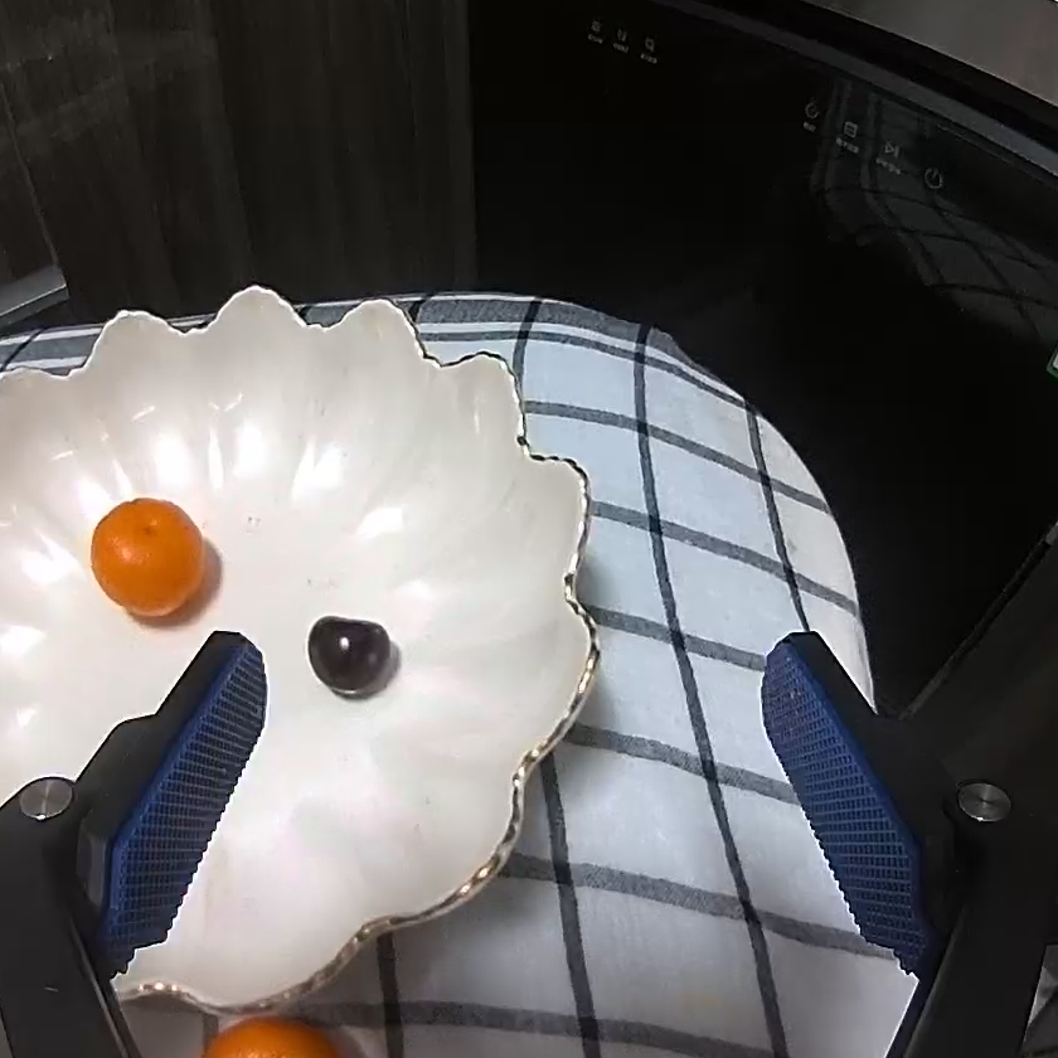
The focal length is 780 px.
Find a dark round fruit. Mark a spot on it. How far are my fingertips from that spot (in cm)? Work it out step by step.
Where the fingertips would meet: at (519, 641), depth ≈ 12.9 cm
Dark round fruit: at (352, 658), depth ≈ 25.2 cm
Forward = object depth − fingertip depth = 25.2 − 12.9 = 12.3 cm
Right of the fingertips ≈ -5.6 cm
Down from the fingertips ≈ 4.2 cm
Straight-line distance = √(forward² + right² + down²) = √(12.3² + (-5.6)² + 4.2²) = 14.2 cm
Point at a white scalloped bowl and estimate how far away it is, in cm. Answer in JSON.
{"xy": [345, 470], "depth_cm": 32.3}
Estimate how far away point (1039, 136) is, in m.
0.282
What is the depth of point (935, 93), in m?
0.321
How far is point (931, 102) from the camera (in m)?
0.325
